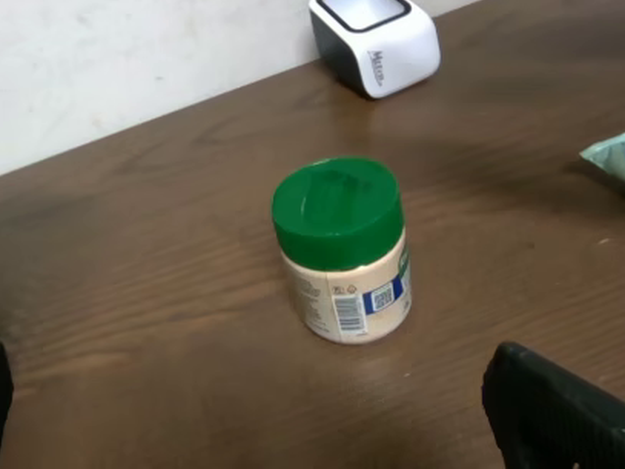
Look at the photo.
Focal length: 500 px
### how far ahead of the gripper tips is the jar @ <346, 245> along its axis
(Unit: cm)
13.1 centimetres

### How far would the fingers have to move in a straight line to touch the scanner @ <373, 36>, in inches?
17.1 inches

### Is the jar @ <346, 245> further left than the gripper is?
no

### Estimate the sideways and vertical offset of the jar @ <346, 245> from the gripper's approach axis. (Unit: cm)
right 4.9 centimetres; down 5.4 centimetres

